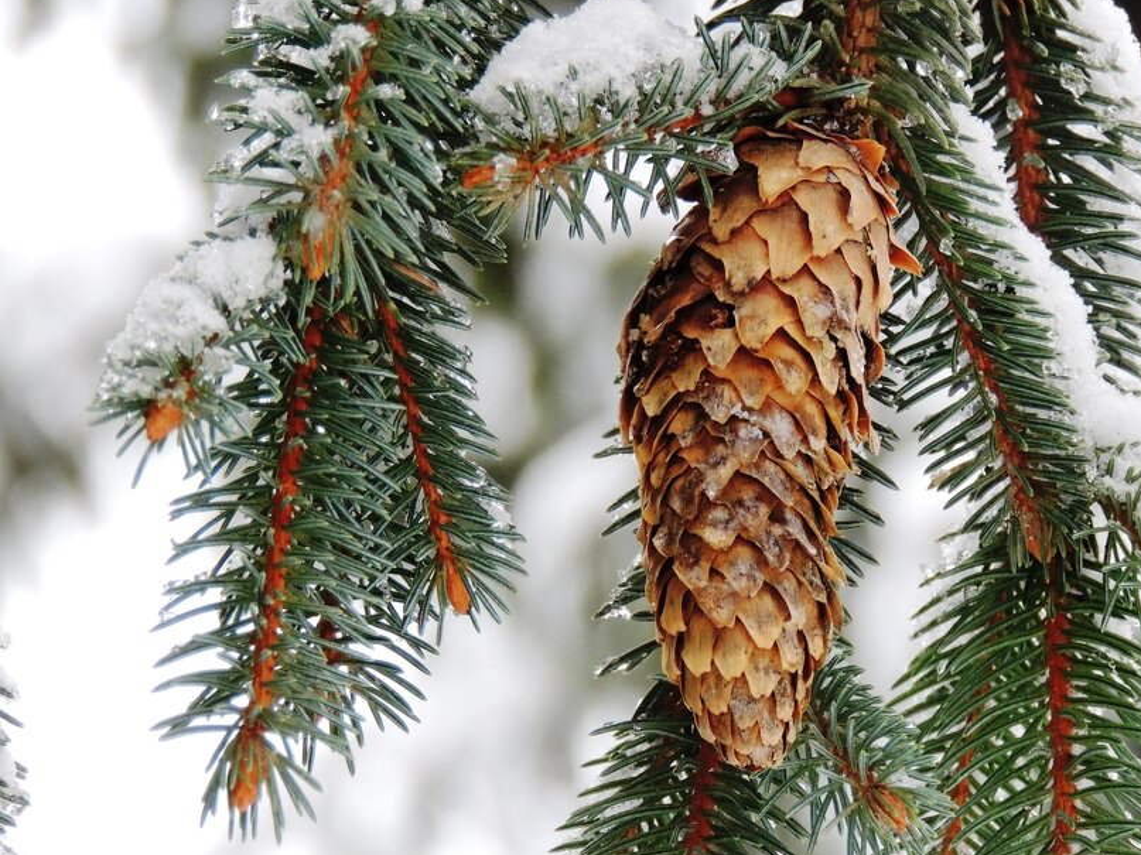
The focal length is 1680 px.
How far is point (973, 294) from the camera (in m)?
0.32
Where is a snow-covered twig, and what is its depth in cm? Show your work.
Position in the image: (615, 105)
Endpoints: (467, 174), (808, 44)
Span in pixels = √((808 − 467)² + (174 − 44)²) = 365 px
Actual span ≈ 6.0 cm
Distance from the camera = focal length × actual span ÷ span in pixels = 1680 × 6.0 ÷ 365 = 27.6 cm
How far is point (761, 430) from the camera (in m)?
0.29
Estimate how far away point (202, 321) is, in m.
0.25
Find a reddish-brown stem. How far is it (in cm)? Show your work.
Position in the image: (274, 571)
Endpoints: (239, 807), (316, 308)
Span in pixels = √((316 − 239)² + (807 − 308)²) = 505 px
Actual span ≈ 8.4 cm
Distance from the camera = focal length × actual span ÷ span in pixels = 1680 × 8.4 ÷ 505 = 27.9 cm
